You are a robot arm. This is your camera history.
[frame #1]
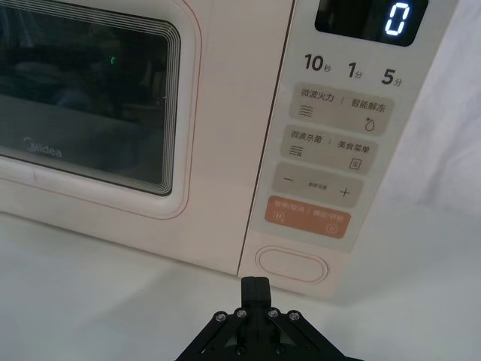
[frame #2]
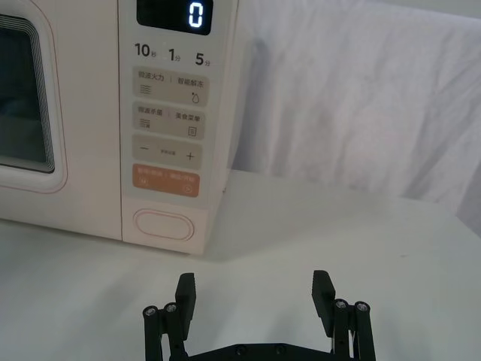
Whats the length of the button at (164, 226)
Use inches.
2.2 in
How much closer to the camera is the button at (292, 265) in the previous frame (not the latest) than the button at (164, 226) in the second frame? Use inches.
1.6 in
